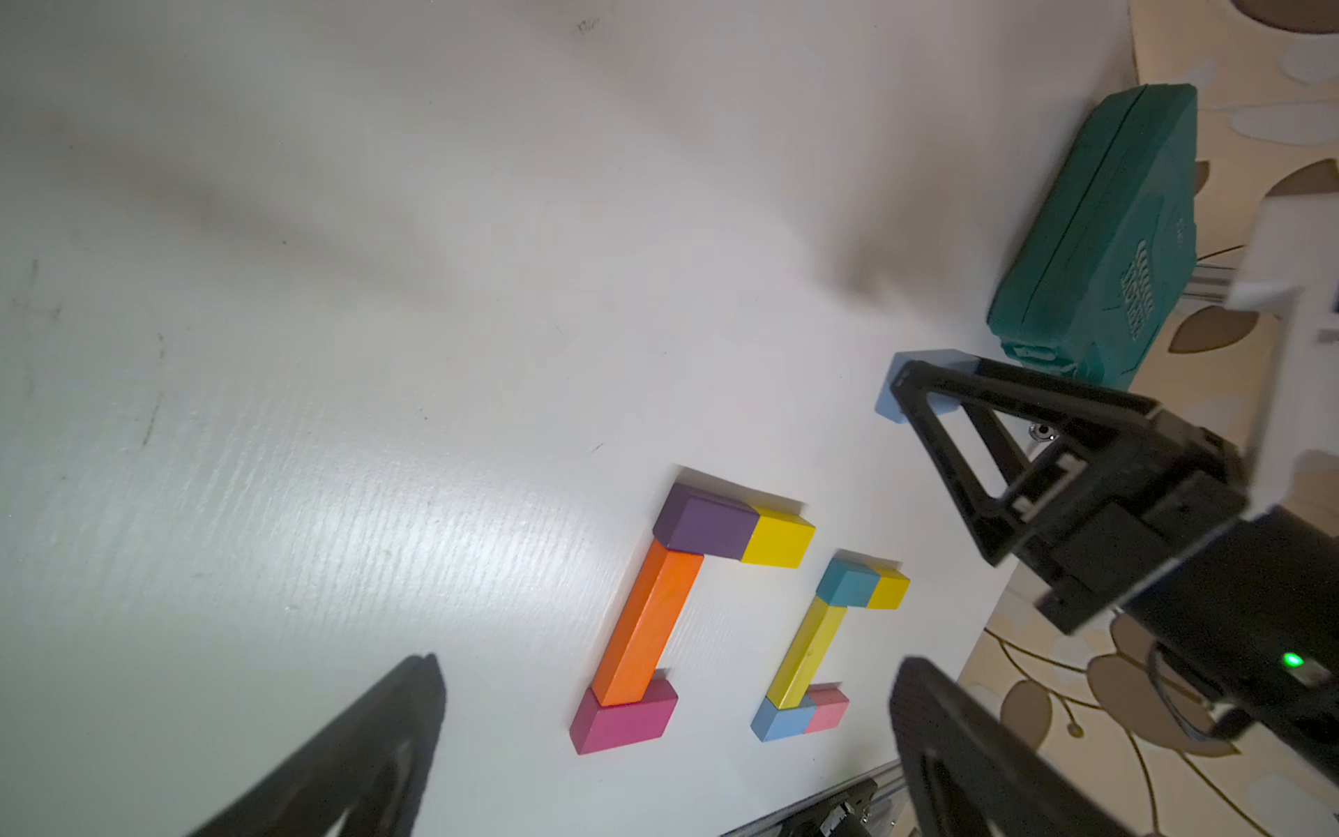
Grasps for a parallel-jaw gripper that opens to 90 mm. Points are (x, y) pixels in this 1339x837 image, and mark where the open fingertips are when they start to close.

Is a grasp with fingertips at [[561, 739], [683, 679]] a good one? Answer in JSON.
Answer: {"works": false, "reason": "off_balance"}

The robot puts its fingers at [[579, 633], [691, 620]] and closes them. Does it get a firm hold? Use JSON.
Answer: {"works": true}

